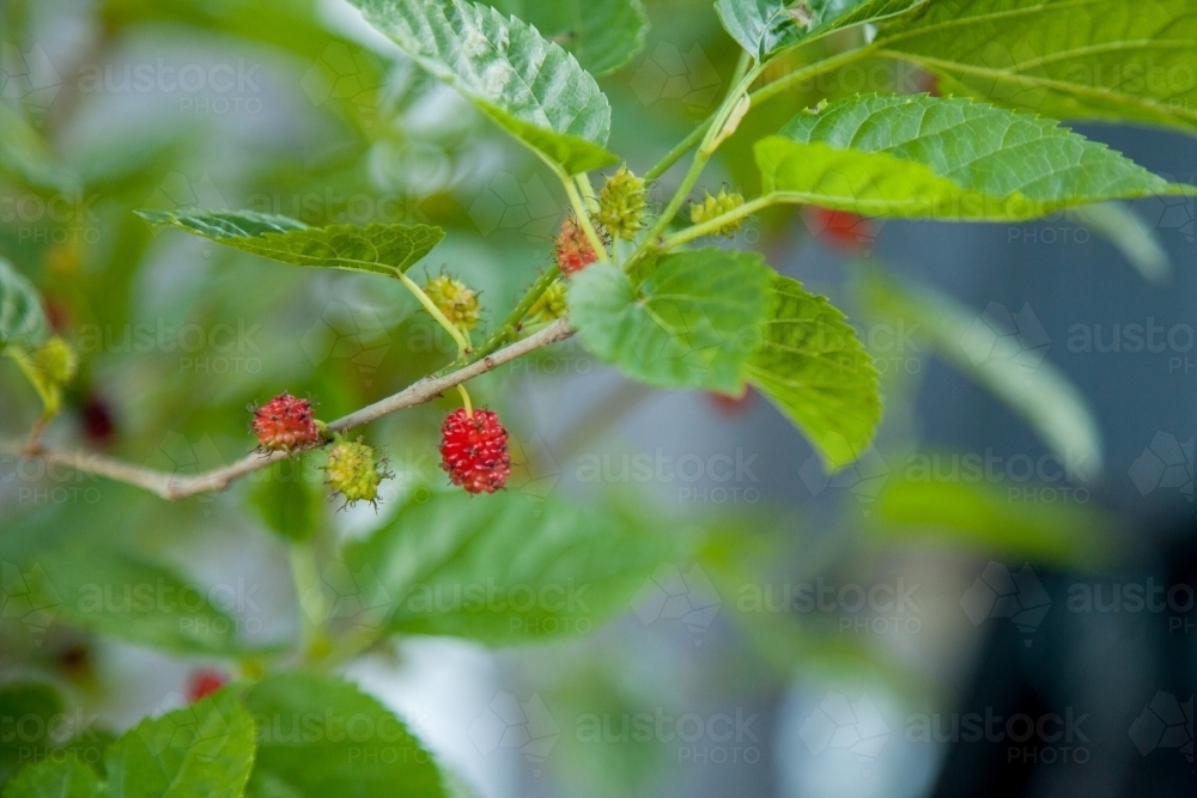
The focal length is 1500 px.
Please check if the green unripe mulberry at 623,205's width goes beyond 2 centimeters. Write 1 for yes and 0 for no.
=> 0
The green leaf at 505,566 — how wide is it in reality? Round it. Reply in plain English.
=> I'd estimate 4 centimeters.
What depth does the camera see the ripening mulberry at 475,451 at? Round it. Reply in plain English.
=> The ripening mulberry at 475,451 sits about 26 centimeters away.
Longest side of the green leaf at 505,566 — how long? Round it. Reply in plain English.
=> 9 centimeters or so.
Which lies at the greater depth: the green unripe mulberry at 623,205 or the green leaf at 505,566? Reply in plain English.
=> The green leaf, by depth.
